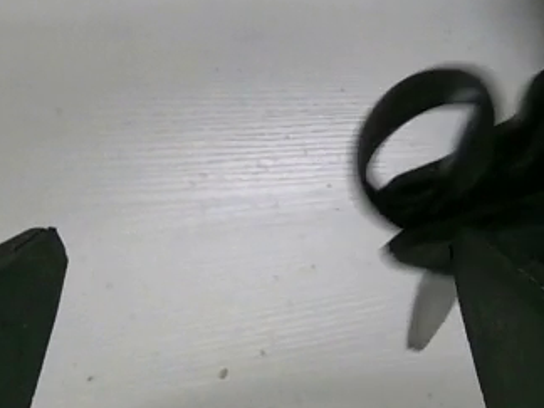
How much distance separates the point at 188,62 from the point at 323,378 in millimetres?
202

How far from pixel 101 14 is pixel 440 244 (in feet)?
0.978

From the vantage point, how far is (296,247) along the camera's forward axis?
0.389 meters

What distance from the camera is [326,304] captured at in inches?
15.23

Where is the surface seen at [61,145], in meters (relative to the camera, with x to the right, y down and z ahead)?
(-0.118, -0.033, 0.367)

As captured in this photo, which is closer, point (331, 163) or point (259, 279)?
point (259, 279)

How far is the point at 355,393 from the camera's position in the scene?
0.381m

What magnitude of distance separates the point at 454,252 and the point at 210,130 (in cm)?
25.6

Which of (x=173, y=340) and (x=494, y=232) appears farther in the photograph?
(x=173, y=340)

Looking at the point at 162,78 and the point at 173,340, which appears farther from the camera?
the point at 162,78

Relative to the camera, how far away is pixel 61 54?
1.237 ft

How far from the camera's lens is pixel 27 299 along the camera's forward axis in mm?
131

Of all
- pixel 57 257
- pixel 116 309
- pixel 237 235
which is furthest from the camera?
pixel 237 235

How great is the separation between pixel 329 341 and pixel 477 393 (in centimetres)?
9.9

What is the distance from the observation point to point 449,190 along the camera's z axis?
0.532 ft

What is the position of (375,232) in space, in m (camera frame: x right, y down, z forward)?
(0.063, 0.017, 0.403)

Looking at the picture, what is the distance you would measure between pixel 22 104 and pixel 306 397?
22.8 cm

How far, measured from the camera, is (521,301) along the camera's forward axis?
0.110 metres

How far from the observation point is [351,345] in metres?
0.386

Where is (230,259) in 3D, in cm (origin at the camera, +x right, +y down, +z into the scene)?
(-2.3, 3.1, 37.8)

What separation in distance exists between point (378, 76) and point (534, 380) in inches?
13.38

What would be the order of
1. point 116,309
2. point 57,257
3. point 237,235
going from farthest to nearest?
point 237,235, point 116,309, point 57,257

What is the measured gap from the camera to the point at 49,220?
358mm
